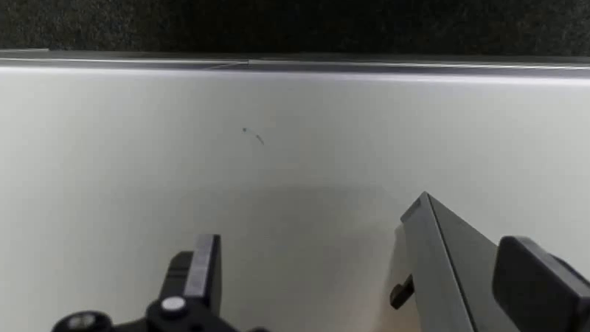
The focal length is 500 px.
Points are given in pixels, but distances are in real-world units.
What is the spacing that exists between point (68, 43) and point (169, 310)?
1396 mm

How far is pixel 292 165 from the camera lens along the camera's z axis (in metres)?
0.359

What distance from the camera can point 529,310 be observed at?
0.145 meters

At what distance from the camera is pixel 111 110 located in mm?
369

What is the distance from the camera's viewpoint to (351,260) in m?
0.369

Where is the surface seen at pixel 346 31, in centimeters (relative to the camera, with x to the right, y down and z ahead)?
(11.7, -31.4, 121.3)

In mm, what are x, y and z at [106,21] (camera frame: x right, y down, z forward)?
(-489, -373, 1294)

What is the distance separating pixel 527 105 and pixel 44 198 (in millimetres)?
359

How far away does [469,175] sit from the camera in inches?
13.52

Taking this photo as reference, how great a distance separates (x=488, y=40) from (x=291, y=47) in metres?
0.443

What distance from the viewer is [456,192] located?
0.347m

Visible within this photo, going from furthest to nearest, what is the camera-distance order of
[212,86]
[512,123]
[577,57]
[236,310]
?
1. [577,57]
2. [236,310]
3. [212,86]
4. [512,123]

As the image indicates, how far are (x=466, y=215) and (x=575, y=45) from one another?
99.1 centimetres

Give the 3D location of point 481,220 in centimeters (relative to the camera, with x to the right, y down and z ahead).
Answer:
(12.5, 3.7, 34.9)

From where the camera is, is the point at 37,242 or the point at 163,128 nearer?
the point at 163,128

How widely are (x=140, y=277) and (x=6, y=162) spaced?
0.143 meters

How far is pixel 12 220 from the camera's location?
405 millimetres

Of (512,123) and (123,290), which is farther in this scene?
(123,290)

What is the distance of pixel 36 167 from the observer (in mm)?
389

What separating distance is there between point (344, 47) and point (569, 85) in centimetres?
92.9

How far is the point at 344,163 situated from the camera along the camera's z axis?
35.4 centimetres

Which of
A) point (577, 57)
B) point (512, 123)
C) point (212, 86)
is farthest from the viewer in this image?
point (577, 57)

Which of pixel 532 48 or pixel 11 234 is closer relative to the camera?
pixel 11 234
